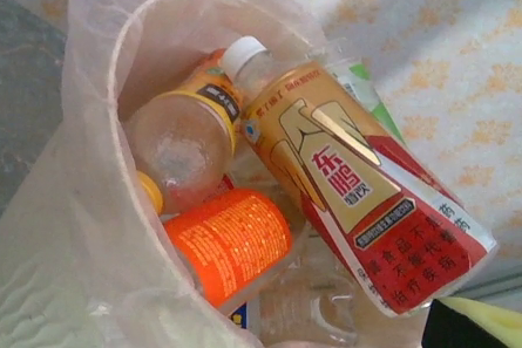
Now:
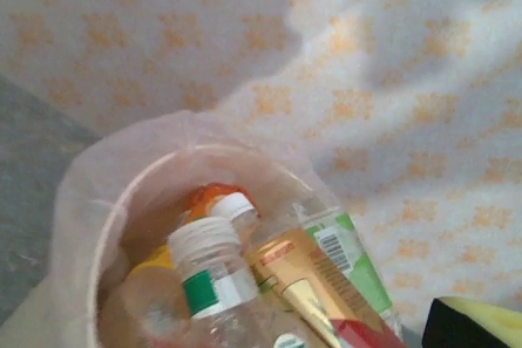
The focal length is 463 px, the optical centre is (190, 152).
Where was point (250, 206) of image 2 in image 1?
[265, 48]
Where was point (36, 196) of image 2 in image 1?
[31, 103]
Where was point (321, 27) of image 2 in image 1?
out of view
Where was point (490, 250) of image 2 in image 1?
[488, 169]
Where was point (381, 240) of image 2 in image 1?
hidden
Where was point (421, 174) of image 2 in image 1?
[423, 84]
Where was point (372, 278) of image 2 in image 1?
[392, 127]
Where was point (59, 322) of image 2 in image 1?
[77, 103]
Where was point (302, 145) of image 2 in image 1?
hidden
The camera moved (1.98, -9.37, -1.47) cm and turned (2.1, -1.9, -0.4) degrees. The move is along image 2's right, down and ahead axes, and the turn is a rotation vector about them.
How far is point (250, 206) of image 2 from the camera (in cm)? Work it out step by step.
Match in image 1: (265, 48)
Lens distortion: small
With the camera's turn undone = (265, 48) rotated by (-2.1, 1.9, 0.4) degrees = (281, 66)
Disparity in y = 66 − 206 = -140 px
Pixels from centre = 66 − 152 = -86 px
Depth = (focal length × move down − pixels from centre × move ahead) ÷ disparity = (463 × (-9.37) − (-86) × (-1.47)) ÷ (-140) = (-4338.31 − 126.42) ÷ (-140) = -4464.73 ÷ (-140) = 31.9 cm
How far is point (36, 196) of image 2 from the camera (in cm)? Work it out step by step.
Match in image 1: (31, 103)
Lens distortion: small
With the camera's turn undone = (31, 103) rotated by (-2.1, 1.9, 0.4) degrees = (49, 119)
Disparity in y = 119 − 196 = -77 px
Pixels from centre = 119 − 152 = -33 px
Depth = (focal length × move down − pixels from centre × move ahead) ÷ disparity = (463 × (-9.37) − (-33) × (-1.47)) ÷ (-77) = (-4338.31 − 48.51) ÷ (-77) = -4386.82 ÷ (-77) = 57.0 cm
